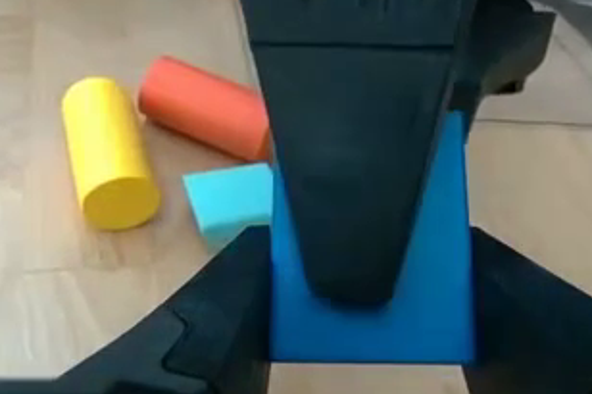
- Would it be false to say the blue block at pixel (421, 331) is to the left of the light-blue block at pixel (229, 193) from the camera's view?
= yes
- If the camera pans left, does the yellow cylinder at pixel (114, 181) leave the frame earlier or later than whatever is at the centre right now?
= later
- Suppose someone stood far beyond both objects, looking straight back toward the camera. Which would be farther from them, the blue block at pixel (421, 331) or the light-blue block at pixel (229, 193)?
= the blue block
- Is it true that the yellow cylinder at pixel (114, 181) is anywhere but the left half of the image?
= no
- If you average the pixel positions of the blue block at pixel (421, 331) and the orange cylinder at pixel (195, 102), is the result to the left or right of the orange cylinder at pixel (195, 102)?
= right
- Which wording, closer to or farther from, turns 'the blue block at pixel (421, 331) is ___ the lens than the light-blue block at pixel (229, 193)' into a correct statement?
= closer to
